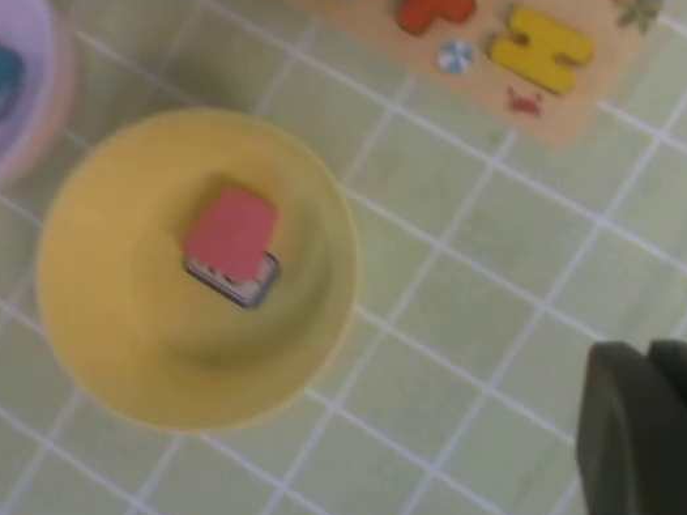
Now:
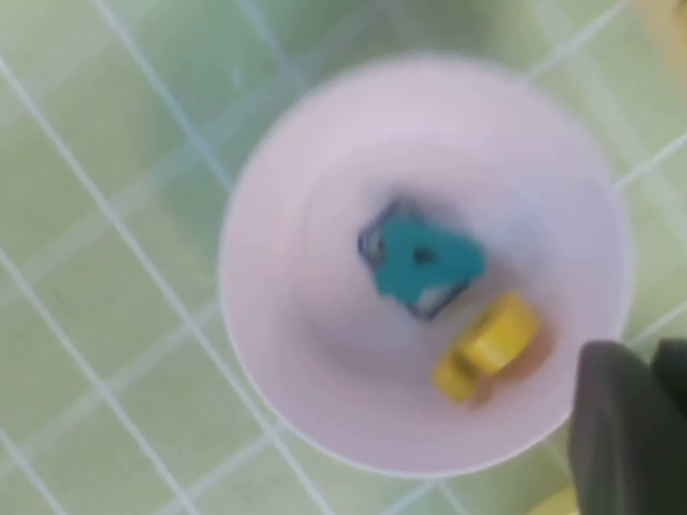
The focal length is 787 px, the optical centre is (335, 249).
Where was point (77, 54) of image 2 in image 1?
out of view
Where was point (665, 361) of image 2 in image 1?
on the gripper
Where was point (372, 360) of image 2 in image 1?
out of view
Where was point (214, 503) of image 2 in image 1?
out of view
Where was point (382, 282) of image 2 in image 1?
out of view
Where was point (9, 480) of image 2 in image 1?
out of view
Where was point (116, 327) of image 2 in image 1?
out of view
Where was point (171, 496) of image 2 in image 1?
out of view
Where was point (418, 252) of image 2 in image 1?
out of view
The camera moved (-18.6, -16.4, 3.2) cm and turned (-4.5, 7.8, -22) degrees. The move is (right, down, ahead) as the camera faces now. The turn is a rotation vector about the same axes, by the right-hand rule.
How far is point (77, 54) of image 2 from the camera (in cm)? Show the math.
Same point in image 1: out of view, so can't triangulate
Estimated depth ~ 29.1 cm
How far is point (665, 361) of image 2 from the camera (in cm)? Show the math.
Same point in image 1: it moves with the camera, so can't triangulate
Estimated depth ~ 10.7 cm
